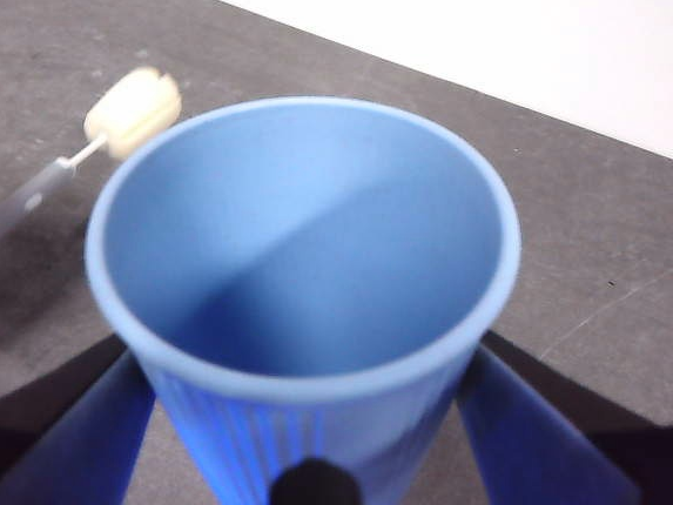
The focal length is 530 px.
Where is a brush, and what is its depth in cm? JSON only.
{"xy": [64, 170], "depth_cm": 38.9}
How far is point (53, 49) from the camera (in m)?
0.640
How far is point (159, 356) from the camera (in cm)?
7.1
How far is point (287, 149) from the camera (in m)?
0.123
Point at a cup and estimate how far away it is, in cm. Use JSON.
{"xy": [303, 282], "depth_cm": 14.6}
